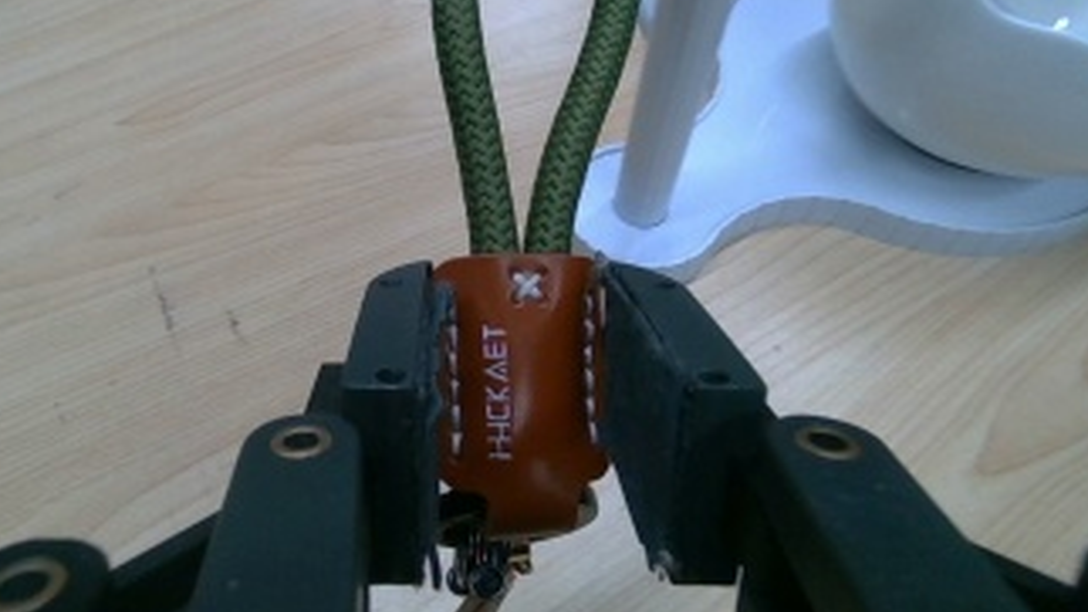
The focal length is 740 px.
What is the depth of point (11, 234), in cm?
28.5
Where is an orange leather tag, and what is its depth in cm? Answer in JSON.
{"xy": [522, 349], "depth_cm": 9.4}
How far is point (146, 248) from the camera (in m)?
0.280
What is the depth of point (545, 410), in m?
0.093
